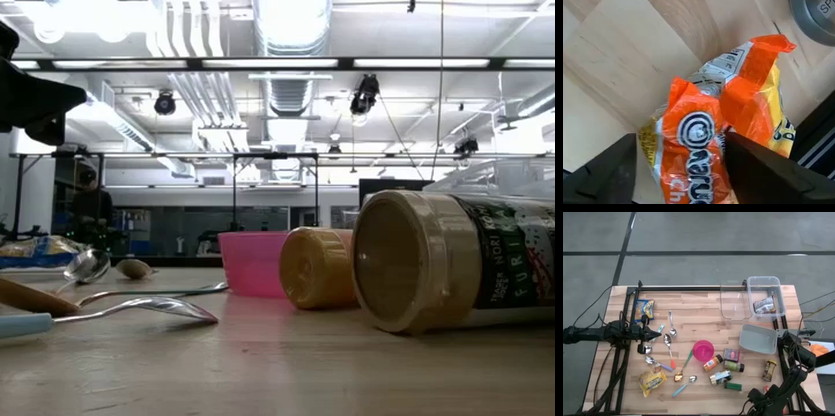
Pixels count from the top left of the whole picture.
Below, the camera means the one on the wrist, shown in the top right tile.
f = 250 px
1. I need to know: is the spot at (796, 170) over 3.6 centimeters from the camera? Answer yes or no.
Yes.
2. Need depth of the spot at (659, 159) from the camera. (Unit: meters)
Approx. 0.088 meters.
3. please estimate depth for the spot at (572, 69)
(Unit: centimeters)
Approx. 11.3 centimeters.
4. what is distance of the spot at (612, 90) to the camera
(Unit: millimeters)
Approx. 128 millimeters.
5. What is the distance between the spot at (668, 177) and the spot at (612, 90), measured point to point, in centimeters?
Approx. 6.1 centimeters.
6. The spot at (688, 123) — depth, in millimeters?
Approx. 85 millimeters.
